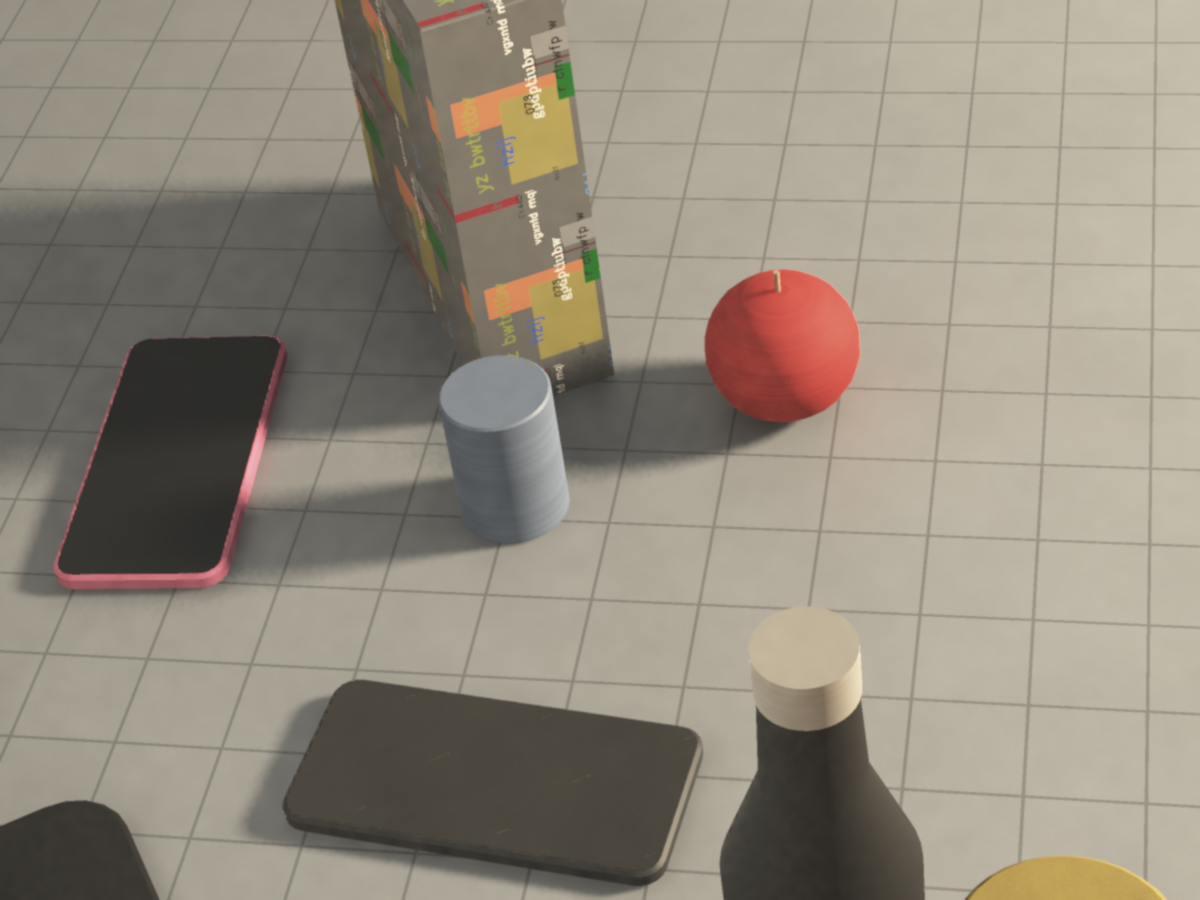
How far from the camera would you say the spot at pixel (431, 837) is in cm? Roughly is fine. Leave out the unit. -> 93
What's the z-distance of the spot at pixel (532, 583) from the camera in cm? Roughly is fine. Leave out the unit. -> 103
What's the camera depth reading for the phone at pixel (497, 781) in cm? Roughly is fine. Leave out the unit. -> 95
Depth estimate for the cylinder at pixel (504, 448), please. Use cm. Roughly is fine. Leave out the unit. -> 101
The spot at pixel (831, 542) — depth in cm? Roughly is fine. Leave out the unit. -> 103
